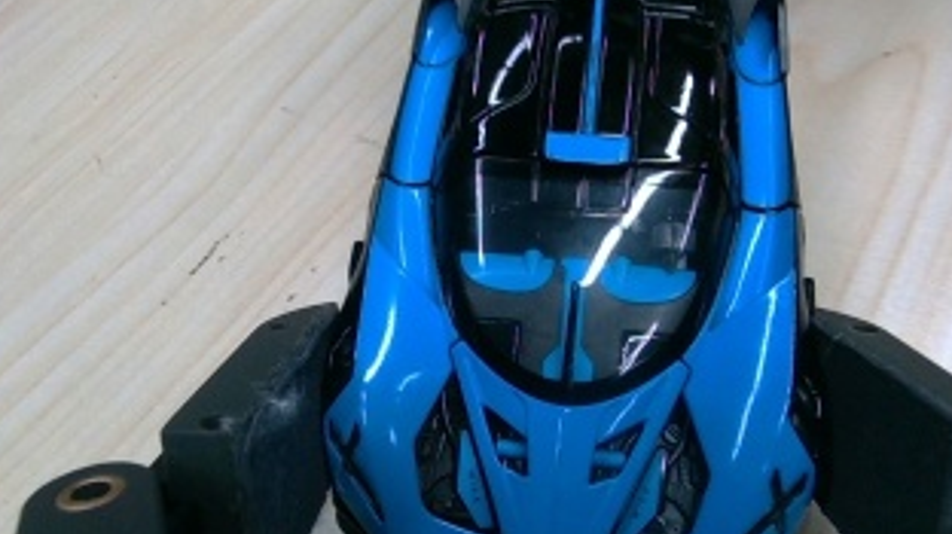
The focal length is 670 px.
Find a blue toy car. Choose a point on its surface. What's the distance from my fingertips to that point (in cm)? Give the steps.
Where the fingertips would meet: pixel (560, 346), depth ≈ 11.4 cm
Blue toy car: pixel (572, 465), depth ≈ 7.4 cm
Ahead = object depth − fingertip depth = 7.4 − 11.4 = -4.0 cm
Right of the fingertips ≈ -0.2 cm
Down from the fingertips ≈ 1.1 cm
Total distance = √(ahead² + right² + down²) = √((-4.0)² + (-0.2)² + 1.1²) = 4.2 cm
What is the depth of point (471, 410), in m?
0.077
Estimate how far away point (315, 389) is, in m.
0.083
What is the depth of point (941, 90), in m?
0.134
